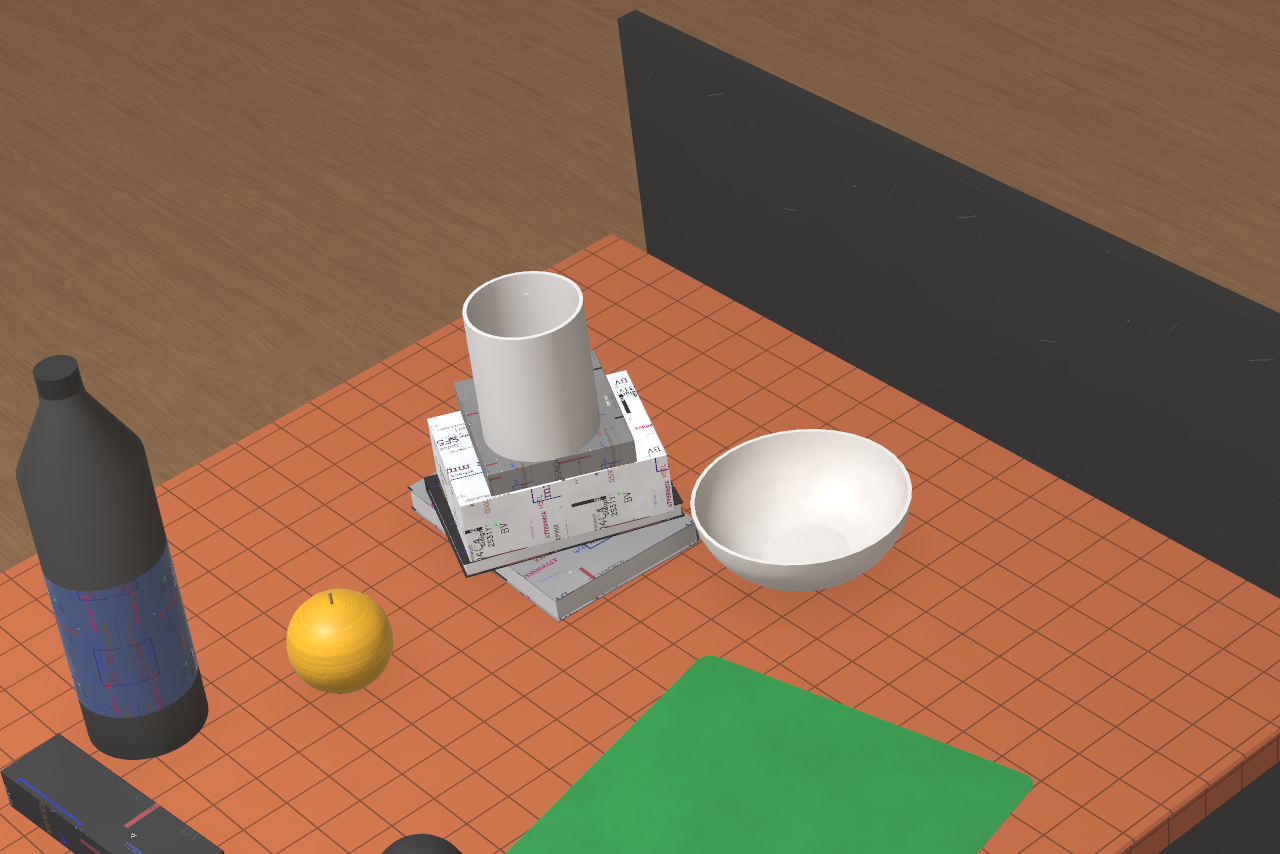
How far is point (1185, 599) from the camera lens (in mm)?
2276

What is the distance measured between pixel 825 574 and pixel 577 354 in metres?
0.237

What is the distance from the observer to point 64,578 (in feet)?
7.109

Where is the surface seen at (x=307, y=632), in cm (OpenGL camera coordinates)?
(-23.6, -14.6, -225.4)

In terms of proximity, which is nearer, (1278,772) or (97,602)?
(97,602)

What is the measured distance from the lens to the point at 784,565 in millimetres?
2265

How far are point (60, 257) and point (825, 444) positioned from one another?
225.5cm

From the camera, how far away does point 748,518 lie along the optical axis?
238.5 cm

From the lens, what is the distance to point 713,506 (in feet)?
7.771

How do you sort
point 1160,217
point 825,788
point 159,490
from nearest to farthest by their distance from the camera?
point 825,788
point 159,490
point 1160,217

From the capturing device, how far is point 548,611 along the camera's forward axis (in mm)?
2341

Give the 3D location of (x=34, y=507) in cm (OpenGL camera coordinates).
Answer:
(-40.7, -5.4, -213.8)

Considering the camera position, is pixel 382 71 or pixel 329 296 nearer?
pixel 329 296

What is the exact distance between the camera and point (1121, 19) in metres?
4.637

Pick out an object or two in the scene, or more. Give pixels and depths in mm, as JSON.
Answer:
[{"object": "mug", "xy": [532, 365], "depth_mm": 2261}, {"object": "bottle", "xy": [108, 571], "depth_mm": 2159}]

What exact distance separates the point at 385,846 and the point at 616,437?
1.176 feet

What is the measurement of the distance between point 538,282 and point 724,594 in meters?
0.266

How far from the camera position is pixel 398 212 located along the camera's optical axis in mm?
4424
